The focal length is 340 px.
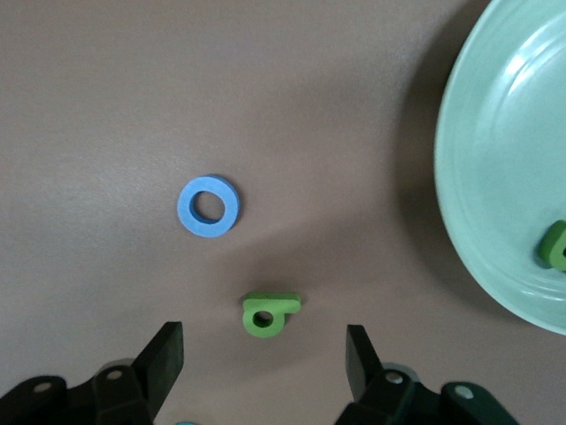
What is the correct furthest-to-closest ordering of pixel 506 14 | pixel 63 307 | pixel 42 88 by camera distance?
pixel 63 307
pixel 42 88
pixel 506 14

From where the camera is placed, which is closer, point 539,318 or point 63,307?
point 539,318

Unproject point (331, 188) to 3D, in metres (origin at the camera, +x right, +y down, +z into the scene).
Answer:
(0.024, -0.015, 0.185)

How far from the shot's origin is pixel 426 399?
4.18 inches

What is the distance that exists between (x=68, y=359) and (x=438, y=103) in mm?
260

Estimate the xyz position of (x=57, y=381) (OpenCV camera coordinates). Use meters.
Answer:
(-0.070, 0.050, 0.104)

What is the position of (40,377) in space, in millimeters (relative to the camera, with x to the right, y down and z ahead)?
(-74, 49, 103)

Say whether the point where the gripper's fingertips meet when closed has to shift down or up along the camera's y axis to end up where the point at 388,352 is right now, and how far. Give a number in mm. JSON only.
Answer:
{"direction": "down", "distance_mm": 20}

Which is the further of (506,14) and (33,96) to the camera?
(33,96)

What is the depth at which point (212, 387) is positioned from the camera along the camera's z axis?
0.21m

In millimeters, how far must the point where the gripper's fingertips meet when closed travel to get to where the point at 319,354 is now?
56

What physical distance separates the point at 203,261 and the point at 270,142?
0.250 feet

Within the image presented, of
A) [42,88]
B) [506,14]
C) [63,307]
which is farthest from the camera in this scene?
[63,307]

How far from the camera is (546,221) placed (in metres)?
0.18

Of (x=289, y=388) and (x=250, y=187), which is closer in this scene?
(x=250, y=187)

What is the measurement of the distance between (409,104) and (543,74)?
6.4 centimetres

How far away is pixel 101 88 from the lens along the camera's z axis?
177mm

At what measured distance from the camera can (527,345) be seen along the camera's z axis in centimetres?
20.3

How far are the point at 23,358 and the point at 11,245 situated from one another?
0.236ft

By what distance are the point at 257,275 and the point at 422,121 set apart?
12.2 cm

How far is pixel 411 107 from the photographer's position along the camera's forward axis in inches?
6.94

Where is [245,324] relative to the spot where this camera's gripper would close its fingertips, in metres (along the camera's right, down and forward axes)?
(-0.013, -0.001, 0.030)

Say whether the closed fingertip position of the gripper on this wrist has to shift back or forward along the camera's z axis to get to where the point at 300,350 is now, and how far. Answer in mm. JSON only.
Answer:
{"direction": "forward", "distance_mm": 41}

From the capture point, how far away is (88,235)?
7.61 inches

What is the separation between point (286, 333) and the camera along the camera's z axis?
20.4 cm

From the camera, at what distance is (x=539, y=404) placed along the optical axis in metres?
0.21

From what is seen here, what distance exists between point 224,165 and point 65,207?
0.09 metres
